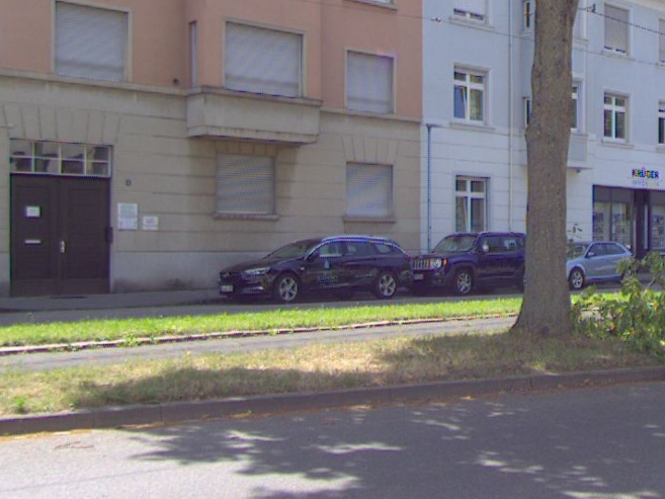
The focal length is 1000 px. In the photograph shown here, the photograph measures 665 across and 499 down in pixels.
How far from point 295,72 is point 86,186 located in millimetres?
6223

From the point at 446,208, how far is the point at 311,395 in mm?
23340

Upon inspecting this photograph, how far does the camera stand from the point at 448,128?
31338mm

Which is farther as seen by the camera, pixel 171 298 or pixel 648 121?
pixel 648 121

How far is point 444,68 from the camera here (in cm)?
3124

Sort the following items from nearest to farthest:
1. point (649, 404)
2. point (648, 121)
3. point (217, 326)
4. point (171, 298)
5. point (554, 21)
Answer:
1. point (649, 404)
2. point (554, 21)
3. point (217, 326)
4. point (171, 298)
5. point (648, 121)

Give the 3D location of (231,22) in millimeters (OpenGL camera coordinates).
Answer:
(-2493, 5531, -25647)

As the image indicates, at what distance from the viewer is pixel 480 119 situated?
106 ft

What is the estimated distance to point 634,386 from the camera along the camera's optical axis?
29.9 feet

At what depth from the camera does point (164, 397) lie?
316 inches

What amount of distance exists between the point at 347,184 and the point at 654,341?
1874 centimetres

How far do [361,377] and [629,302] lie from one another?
13.4ft

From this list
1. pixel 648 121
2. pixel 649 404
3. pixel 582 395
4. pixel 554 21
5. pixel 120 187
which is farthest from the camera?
pixel 648 121

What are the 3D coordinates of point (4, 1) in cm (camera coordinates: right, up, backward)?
(-717, 529, -2292)

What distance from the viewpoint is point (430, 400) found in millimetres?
8520

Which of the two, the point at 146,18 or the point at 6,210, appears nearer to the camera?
the point at 6,210

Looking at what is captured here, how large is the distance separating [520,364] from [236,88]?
1723 centimetres

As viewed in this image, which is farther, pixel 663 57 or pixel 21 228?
pixel 663 57

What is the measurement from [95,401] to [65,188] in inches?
672

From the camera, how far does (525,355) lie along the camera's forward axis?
998 centimetres

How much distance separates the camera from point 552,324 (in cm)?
1144

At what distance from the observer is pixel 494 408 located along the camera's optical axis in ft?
26.8

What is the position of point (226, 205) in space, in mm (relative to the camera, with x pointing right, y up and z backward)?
(-2702, 1112, -26587)
